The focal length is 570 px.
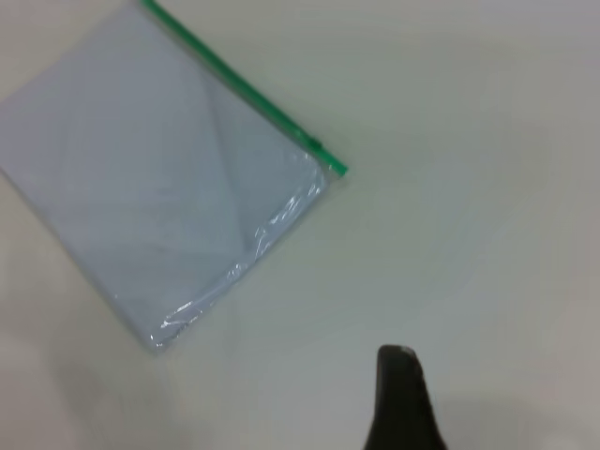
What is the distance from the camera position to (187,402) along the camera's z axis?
469mm

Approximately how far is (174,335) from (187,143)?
18.1 cm

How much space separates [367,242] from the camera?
1.611 feet

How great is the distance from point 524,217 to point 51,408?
42.8 cm

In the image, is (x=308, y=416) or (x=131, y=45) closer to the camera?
(x=308, y=416)

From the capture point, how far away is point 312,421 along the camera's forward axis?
452mm

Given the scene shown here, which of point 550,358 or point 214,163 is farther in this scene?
point 214,163

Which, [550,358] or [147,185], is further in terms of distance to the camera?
[147,185]

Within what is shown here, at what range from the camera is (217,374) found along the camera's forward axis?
0.47 metres

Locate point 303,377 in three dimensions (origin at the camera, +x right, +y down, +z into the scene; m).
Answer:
(0.007, 0.120, 0.463)

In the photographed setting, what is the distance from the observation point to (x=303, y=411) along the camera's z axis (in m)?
0.46

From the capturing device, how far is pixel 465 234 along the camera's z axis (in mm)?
483

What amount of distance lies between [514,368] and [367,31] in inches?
13.20

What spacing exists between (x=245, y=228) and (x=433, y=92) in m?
0.21

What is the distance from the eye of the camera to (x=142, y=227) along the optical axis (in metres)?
0.52

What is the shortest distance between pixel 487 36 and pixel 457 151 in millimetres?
123

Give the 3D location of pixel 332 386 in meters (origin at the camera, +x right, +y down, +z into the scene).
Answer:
(0.030, 0.126, 0.458)

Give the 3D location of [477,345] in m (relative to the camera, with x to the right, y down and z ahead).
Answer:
(0.145, 0.092, 0.454)

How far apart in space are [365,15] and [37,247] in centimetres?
38.2

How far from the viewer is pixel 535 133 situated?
1.652 feet

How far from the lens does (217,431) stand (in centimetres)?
45.9
